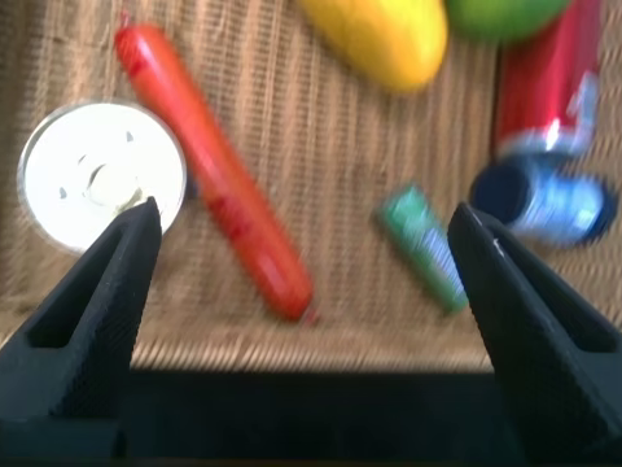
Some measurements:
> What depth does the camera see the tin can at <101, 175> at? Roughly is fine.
I'd estimate 17 cm.
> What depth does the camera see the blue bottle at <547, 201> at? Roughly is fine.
I'd estimate 27 cm.
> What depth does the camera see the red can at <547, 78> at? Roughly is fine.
I'd estimate 29 cm.
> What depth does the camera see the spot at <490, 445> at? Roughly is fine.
I'd estimate 30 cm.
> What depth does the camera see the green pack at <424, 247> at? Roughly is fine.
I'd estimate 26 cm.
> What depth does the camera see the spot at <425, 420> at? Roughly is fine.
I'd estimate 28 cm.
